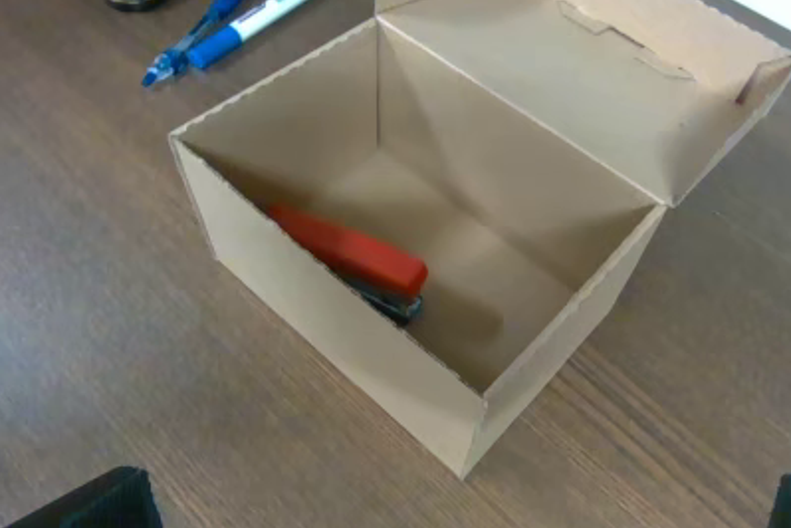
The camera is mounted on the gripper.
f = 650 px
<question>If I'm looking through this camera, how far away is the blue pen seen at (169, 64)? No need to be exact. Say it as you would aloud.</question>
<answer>Forty-five centimetres</answer>
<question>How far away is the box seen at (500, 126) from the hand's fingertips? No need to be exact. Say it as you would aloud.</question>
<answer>Twenty-eight centimetres</answer>
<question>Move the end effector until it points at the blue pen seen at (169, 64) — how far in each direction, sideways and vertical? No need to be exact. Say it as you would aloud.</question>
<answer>Left: twenty-one centimetres, up: one centimetre</answer>
